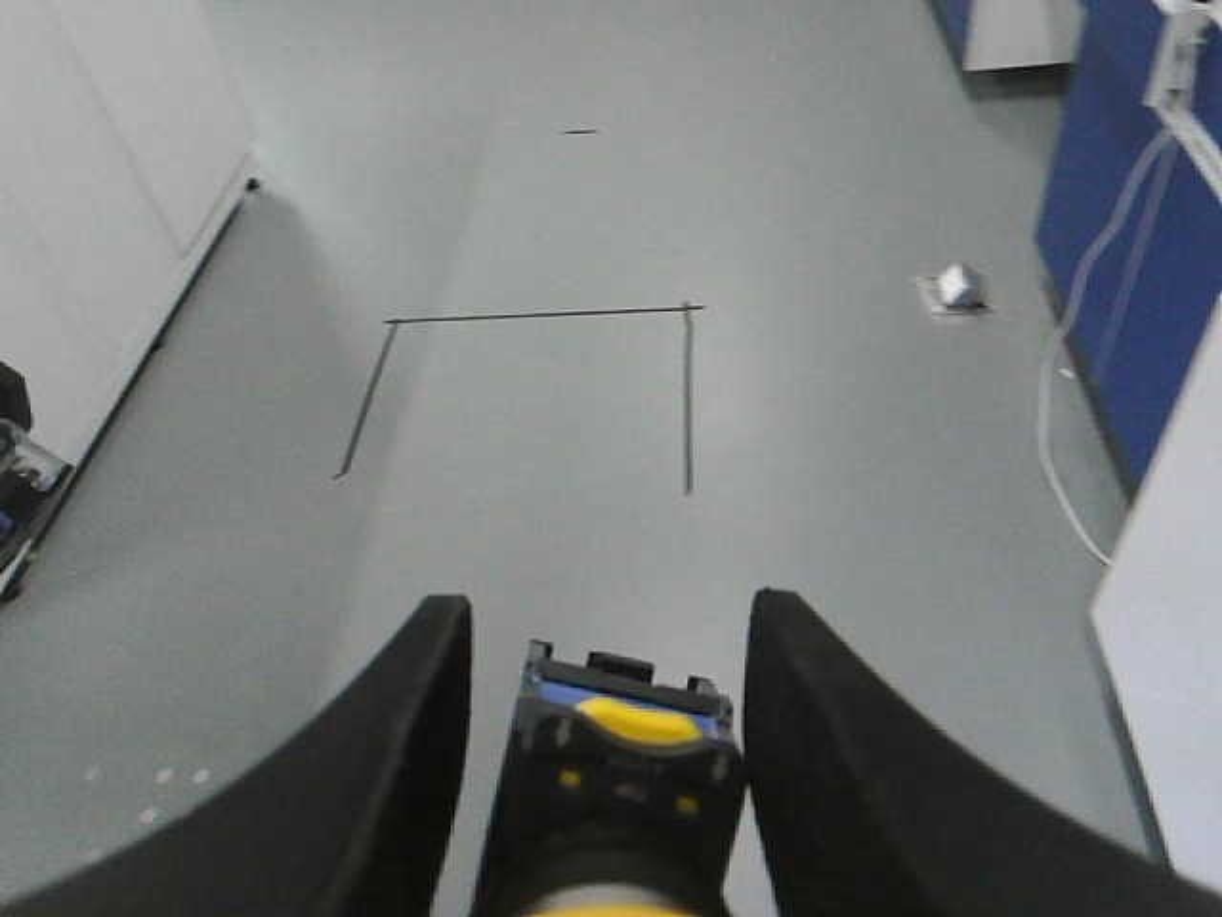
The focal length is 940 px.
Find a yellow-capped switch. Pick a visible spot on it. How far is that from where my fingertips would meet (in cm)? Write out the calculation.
Where the fingertips would meet: at (611, 665), depth ≈ 12.0 cm
Yellow-capped switch: at (623, 765), depth ≈ 11.2 cm
Ahead = object depth - fingertip depth = 11.2 - 12.0 = -0.8 cm
Right of the fingertips ≈ 0.1 cm
Down from the fingertips ≈ 0.9 cm
Total distance = √(ahead² + right² + down²) = √((-0.8)² + 0.1² + 0.9²) = 1.2 cm
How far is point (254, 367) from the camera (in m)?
1.903
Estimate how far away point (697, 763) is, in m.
0.111
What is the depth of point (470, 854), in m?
1.180
